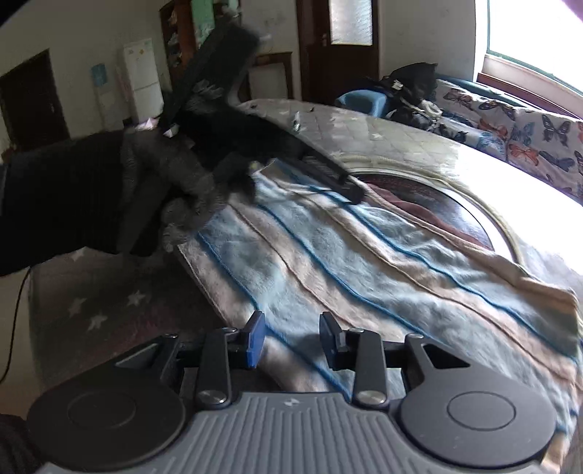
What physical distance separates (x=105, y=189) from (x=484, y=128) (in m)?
1.84

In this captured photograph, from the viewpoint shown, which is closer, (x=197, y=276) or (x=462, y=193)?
(x=197, y=276)

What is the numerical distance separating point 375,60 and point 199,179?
2.30 meters

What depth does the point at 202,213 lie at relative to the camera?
0.18m

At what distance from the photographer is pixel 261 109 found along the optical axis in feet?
2.00

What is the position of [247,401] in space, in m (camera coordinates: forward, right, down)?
(0.055, -0.010, 0.034)

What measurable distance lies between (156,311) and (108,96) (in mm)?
5069

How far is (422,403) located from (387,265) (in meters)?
0.17

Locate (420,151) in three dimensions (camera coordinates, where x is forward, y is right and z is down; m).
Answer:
(0.386, 0.211, -0.167)

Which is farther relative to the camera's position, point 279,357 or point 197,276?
point 197,276

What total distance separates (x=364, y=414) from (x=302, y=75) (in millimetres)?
2886

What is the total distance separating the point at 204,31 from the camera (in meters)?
3.43

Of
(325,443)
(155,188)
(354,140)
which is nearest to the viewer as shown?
(325,443)

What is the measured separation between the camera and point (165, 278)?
217 mm

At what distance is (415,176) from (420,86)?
1642 mm

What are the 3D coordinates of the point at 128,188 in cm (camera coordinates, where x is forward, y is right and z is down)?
(15.7, -11.1, -4.4)

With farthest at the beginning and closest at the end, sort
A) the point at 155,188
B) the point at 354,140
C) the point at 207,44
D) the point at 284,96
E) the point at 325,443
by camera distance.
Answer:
the point at 284,96 > the point at 354,140 > the point at 155,188 > the point at 207,44 > the point at 325,443

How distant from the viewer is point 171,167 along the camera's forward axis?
0.489 ft

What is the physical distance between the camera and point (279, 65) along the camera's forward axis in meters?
2.35

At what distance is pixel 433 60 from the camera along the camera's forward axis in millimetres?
1392

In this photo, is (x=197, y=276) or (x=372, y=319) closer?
(x=372, y=319)

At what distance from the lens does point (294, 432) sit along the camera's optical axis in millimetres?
45

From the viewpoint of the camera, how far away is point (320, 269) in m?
0.21
